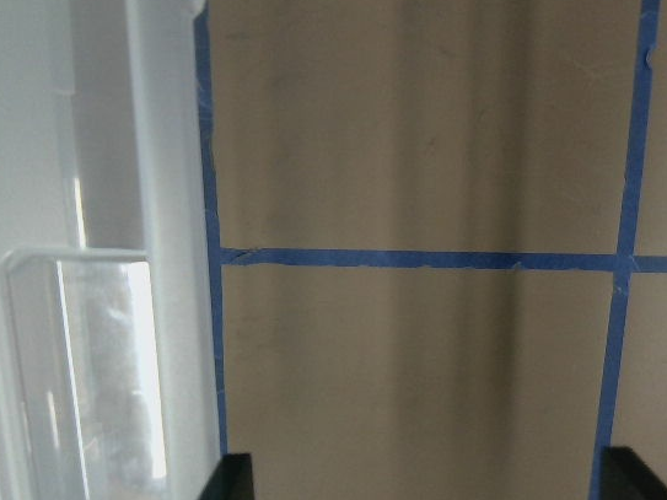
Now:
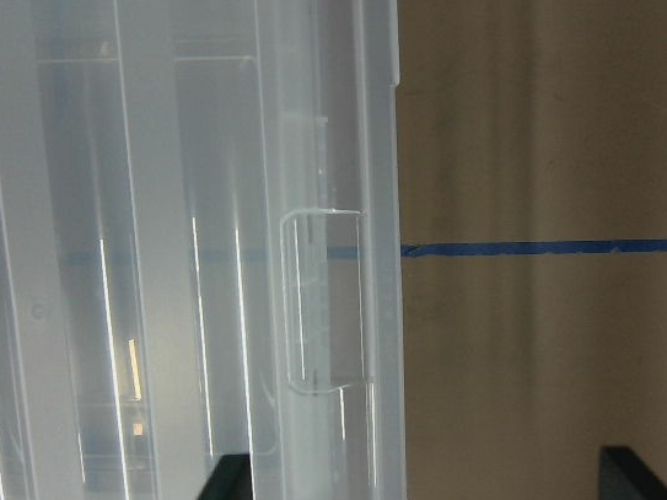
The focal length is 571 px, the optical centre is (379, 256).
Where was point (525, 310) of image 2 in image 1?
[394, 340]
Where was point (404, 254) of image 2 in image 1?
[227, 262]
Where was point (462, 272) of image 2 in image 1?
[310, 288]
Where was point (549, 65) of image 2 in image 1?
[433, 3]
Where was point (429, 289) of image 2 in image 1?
[265, 309]
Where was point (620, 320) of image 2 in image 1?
[522, 357]
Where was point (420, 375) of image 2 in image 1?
[255, 419]
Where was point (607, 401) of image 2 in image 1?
[501, 458]
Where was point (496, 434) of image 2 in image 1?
[356, 494]
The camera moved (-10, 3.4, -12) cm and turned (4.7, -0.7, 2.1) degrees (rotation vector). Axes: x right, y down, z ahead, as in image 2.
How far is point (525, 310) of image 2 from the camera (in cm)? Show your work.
Match in image 1: (394, 340)
Lens distortion: small
Corrected for the turn = (394, 340) rotated by (-4.7, 0.7, -2.1) degrees = (405, 388)
Disparity in x = 405 - 525 = -120 px
Pixels from centre = 405 - 379 = 26 px
Depth = (focal length * move right - pixels from centre * move ahead) / disparity = (571 * (-10) - 26 * (-12)) / (-120) = (-5710 - (-312)) / (-120) = -5398 / (-120) = 45.0 cm
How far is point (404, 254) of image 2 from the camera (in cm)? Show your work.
Match in image 1: (227, 262)
Lens distortion: small
Corrected for the turn = (227, 262) rotated by (-4.7, 0.7, -2.1) degrees = (235, 314)
Disparity in x = 235 - 404 = -169 px
Pixels from centre = 235 - 379 = -144 px
Depth = (focal length * move right - pixels from centre * move ahead) / disparity = (571 * (-10) - (-144) * (-12)) / (-169) = (-5710 - 1728) / (-169) = -7438 / (-169) = 44.0 cm
